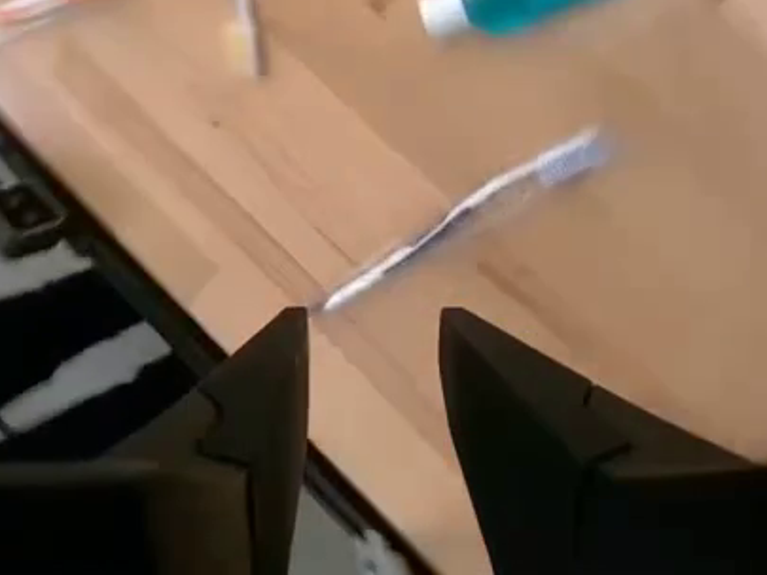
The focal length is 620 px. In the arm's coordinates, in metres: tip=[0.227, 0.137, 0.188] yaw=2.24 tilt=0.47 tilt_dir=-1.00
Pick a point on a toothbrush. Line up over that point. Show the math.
Toothbrush: at (580, 156)
Spot straight below the gripper: (547, 147)
Offset right in the picture ≈ 0.014 m
Offset up in the picture ≈ -0.002 m
Picture right, in the arm's axes = (cos(yaw), sin(yaw)) = (cos(2.24), sin(2.24)) = (-0.620, 0.784)
Picture up, in the arm's axes = (-sin(yaw), cos(yaw)) = (-0.784, -0.620)
Move = offset right * picture right + offset up * picture up = 0.014 * (-0.620, 0.784) + (-0.002) * (-0.784, -0.620) = (-0.007, 0.012) m
New position = tip + move = (0.227, 0.137) + (-0.007, 0.012) = (0.220, 0.149) m
Length of the move = sqrt((-0.007)^2 + 0.012^2) = 0.014 m
Lined up before moving (within 0.02 m)? 0.014 < 0.02, so yes
